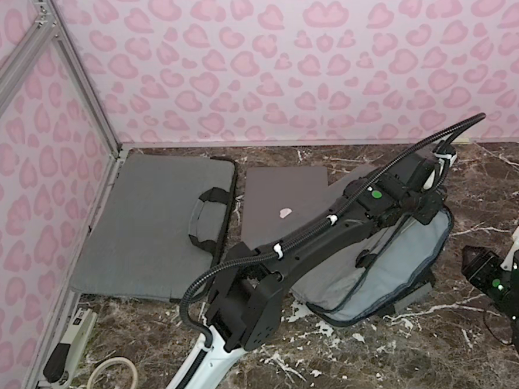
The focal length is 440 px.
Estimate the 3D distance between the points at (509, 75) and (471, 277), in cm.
60.2
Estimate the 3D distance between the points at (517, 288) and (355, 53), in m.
0.647
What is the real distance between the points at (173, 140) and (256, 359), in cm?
68.4
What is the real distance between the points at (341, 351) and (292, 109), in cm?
63.1
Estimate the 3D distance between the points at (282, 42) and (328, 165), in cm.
34.5
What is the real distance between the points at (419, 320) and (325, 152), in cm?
51.2
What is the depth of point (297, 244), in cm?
58.4
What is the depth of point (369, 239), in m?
0.668
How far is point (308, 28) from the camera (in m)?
1.015
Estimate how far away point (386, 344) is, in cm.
87.7
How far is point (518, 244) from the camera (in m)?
0.773
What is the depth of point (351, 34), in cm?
103.0
